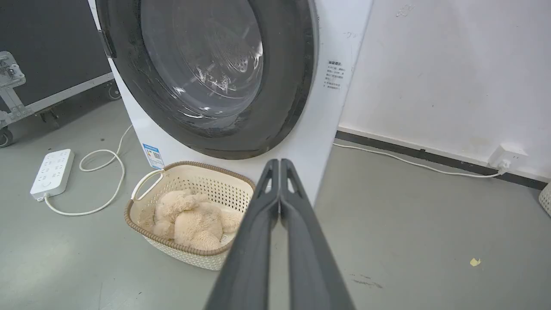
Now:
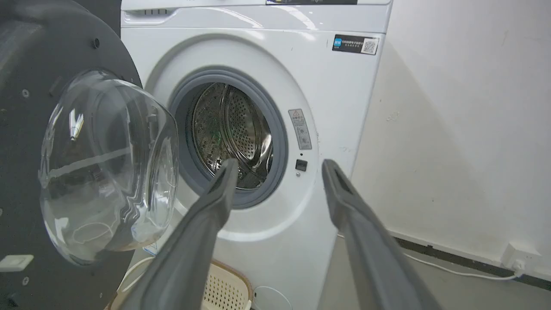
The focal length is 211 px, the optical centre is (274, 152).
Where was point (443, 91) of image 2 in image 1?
out of view
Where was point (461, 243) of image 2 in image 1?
[452, 146]
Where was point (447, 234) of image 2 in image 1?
[441, 138]
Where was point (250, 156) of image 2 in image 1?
[243, 70]
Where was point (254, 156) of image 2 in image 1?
[247, 69]
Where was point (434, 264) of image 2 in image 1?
[424, 165]
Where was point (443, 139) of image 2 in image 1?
[454, 36]
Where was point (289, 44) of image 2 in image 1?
out of view
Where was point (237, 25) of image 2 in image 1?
out of view
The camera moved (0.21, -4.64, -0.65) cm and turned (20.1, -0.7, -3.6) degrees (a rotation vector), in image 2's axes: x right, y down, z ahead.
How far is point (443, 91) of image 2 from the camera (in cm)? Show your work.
In image 1: out of view, so can't triangulate
Depth by eye ≈ 70.6 cm
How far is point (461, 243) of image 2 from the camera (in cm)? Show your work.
In image 1: (452, 146)
Lens distortion: too large to triangulate
Depth by eye ≈ 80.7 cm
